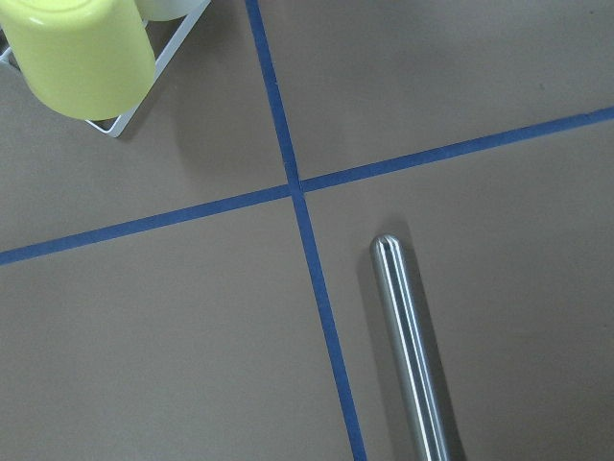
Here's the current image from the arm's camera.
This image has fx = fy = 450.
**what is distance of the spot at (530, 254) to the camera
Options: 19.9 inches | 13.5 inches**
13.5 inches

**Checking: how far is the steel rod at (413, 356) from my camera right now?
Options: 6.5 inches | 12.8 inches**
12.8 inches

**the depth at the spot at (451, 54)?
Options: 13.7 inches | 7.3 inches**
13.7 inches

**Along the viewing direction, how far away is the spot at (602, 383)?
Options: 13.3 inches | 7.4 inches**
13.3 inches

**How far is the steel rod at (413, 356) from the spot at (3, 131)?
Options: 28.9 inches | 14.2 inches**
14.2 inches

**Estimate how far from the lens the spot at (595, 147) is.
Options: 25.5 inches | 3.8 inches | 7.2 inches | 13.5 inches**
13.5 inches

